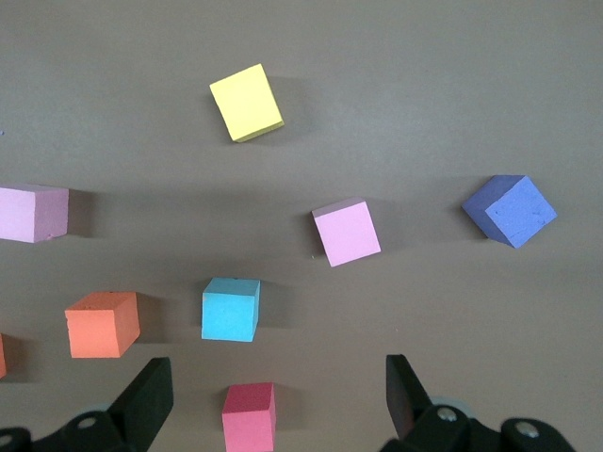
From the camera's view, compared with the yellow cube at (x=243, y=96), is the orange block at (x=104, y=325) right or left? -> Left
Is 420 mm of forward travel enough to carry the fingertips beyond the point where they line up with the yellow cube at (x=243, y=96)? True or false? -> True
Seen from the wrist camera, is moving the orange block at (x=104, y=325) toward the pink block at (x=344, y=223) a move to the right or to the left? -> Right
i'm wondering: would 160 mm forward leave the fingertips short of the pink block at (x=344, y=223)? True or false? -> True
